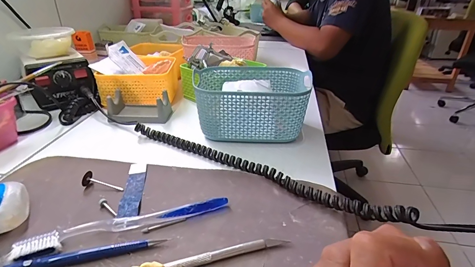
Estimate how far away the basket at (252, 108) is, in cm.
44.3
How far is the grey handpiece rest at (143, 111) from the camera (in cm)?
48.9
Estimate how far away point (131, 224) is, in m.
0.265
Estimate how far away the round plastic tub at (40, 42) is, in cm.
53.0
